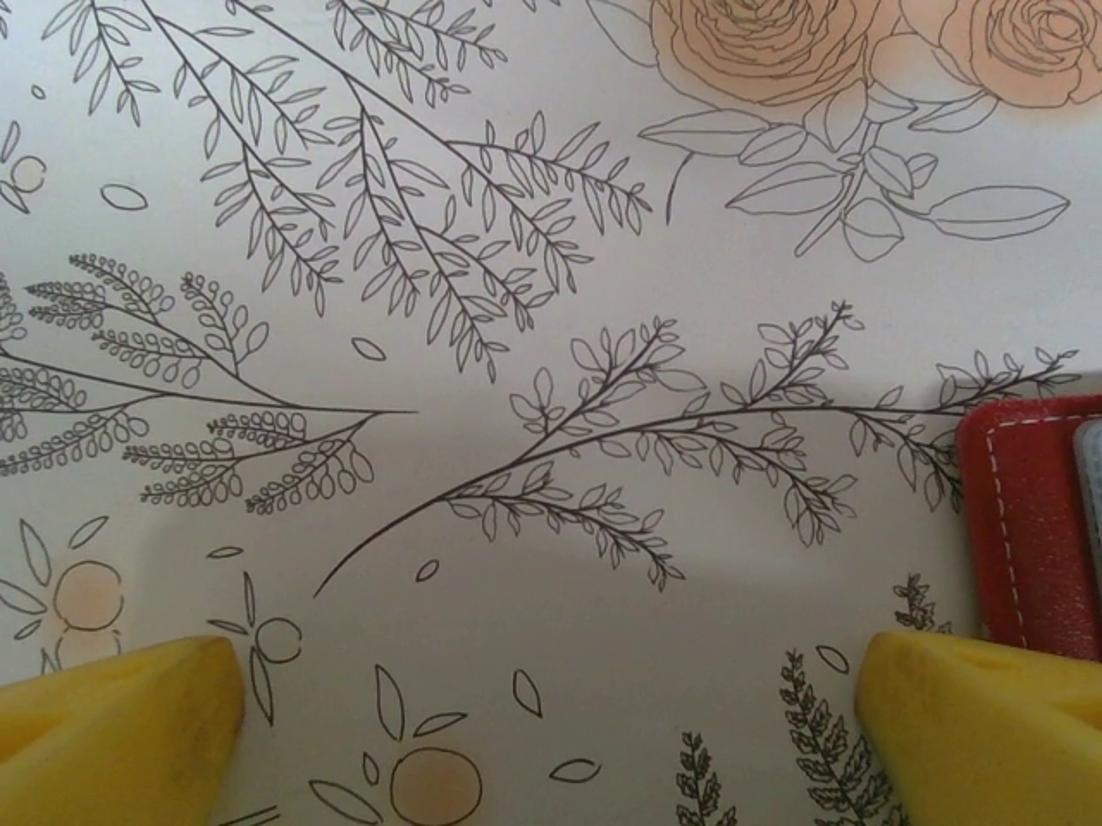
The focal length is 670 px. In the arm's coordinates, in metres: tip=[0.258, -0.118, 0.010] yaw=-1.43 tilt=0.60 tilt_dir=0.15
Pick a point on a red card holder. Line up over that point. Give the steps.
Red card holder: pixel (1020, 474)
Going straight down, the gripper lands at: (569, 658)
Error right in the picture ≈ 0.060 m
Error up in the picture ≈ 0.025 m
Picture right, in the arm's axes = (cos(yaw), sin(yaw)) = (cos(-1.43), sin(-1.43)) = (0.140, -0.990)
Picture up, in the arm's axes = (-sin(yaw), cos(yaw)) = (0.990, 0.140)
Move = error right × picture right + error up × picture up = 0.060 × (0.140, -0.990) + 0.025 × (0.990, 0.140) = (0.033, -0.056) m
Goal = tip + move = (0.258, -0.118) + (0.033, -0.056) = (0.291, -0.174) m
Length of the move = √(0.033² + (-0.056)²) = 0.065 m
Lined up before the move (within 0.02 m)? 0.065 ≥ 0.02, so no
